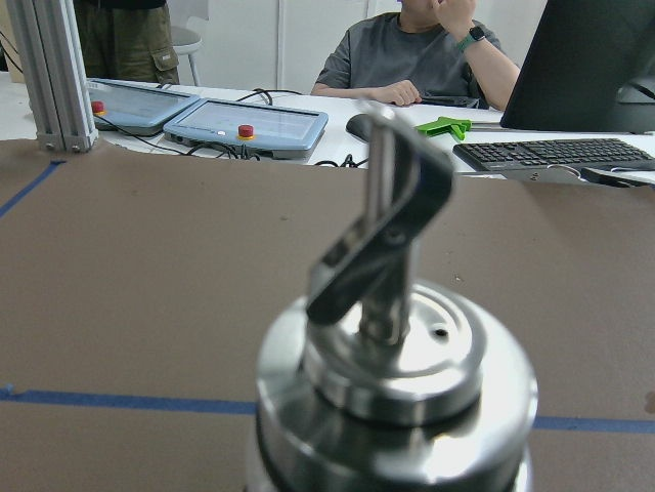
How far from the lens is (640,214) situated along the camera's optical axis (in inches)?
23.93

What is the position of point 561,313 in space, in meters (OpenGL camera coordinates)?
(0.209, -0.062, -0.426)

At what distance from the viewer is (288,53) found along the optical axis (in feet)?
7.799

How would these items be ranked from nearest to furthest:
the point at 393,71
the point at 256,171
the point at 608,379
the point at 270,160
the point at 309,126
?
the point at 608,379, the point at 256,171, the point at 270,160, the point at 309,126, the point at 393,71

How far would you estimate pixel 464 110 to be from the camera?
4.207 ft

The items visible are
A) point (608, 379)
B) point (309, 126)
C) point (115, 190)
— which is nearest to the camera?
point (608, 379)

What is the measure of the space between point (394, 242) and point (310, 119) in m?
0.930

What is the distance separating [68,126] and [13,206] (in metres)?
0.139

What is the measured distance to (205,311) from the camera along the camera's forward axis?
39.0 cm

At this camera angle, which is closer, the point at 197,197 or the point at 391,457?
the point at 391,457

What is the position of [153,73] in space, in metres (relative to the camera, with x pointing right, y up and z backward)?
(-0.591, 0.575, -1.592)

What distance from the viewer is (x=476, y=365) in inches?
6.03

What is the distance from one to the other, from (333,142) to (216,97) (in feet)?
1.223

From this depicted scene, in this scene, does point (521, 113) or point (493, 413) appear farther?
point (521, 113)

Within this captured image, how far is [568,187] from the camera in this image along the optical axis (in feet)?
2.166

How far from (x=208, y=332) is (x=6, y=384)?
0.135m

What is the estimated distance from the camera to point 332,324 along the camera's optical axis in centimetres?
15.6

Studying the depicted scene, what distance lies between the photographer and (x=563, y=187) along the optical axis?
2.162ft

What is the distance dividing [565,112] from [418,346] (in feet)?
2.354

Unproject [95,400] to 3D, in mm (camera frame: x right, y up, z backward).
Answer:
(-153, -102, -310)

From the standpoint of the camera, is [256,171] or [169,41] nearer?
[256,171]

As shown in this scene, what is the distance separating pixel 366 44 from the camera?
1.431 meters

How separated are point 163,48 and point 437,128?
1031 mm
